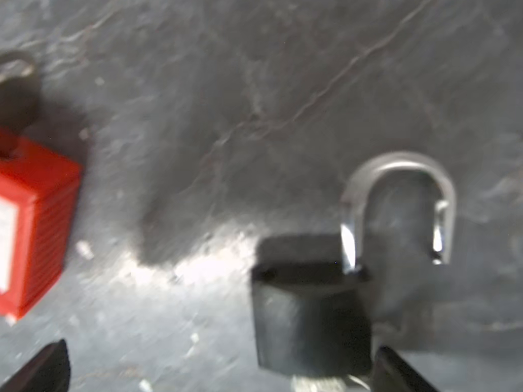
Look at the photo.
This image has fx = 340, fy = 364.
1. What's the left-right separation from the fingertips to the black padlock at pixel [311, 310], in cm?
Probably 2.5 cm to the right.
